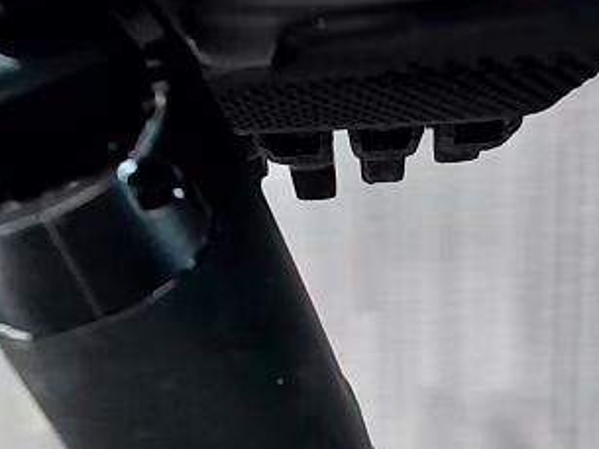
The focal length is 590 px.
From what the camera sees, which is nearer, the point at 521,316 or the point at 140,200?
the point at 140,200

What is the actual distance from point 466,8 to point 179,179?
31 mm

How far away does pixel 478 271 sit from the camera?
2.396ft

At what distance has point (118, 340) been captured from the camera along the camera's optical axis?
0.208ft

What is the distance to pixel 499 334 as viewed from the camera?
0.702 metres

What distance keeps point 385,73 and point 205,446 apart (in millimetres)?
47

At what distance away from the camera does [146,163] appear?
6.0cm

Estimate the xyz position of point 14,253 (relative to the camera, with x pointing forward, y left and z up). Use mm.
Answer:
(59, 28, -3)

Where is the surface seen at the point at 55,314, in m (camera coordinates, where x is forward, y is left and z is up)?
(0.062, 0.025, -0.009)

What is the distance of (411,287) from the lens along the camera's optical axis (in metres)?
0.805

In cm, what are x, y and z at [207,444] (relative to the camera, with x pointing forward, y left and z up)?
(7.0, 1.1, -2.7)

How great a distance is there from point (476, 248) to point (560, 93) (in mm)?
690

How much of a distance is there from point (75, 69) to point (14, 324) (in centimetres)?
2.6

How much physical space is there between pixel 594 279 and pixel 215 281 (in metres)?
0.651

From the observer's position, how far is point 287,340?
0.239ft

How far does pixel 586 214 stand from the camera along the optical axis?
641mm

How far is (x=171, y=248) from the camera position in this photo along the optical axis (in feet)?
0.204

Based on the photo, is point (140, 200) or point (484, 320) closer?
point (140, 200)

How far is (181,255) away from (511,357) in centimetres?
69.8

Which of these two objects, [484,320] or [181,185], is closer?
[181,185]

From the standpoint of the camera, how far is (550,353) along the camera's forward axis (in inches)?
25.70
